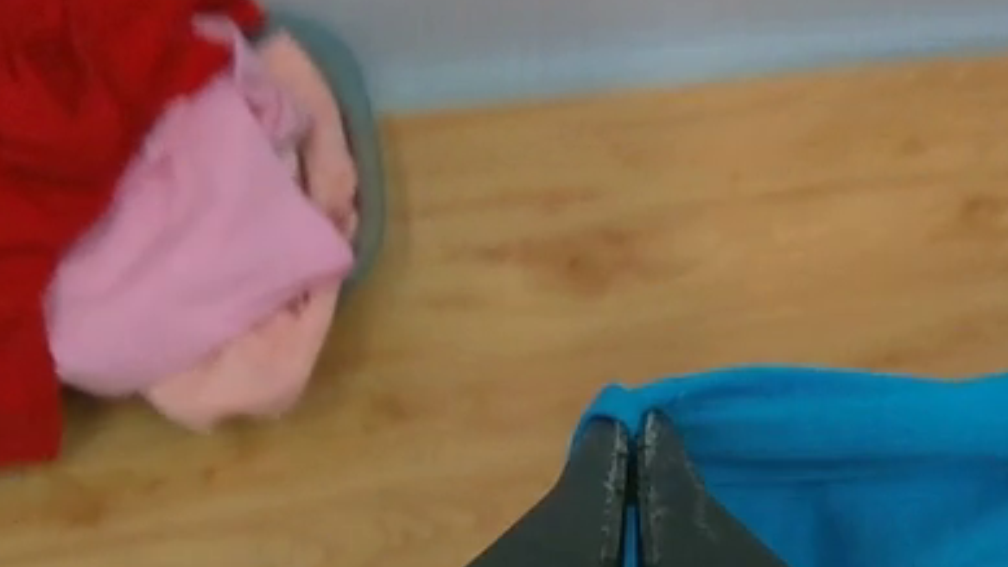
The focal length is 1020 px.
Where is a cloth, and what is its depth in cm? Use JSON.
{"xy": [211, 239], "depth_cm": 54.1}
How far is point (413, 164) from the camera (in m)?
0.725
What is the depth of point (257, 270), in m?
0.548
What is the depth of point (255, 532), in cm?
58.7
